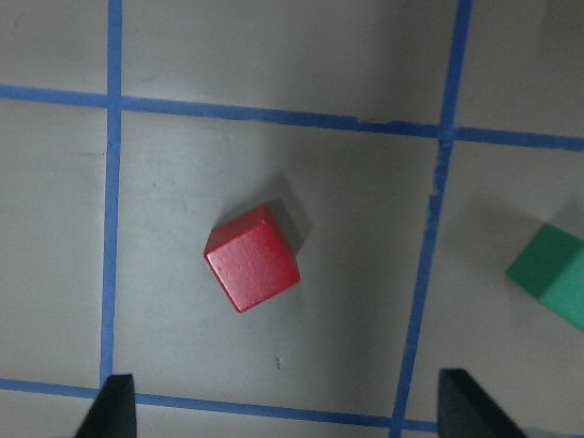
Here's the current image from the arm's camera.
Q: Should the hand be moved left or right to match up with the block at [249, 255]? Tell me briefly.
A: My answer: left.
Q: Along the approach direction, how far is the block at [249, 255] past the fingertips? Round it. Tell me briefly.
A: Estimated 6 inches.
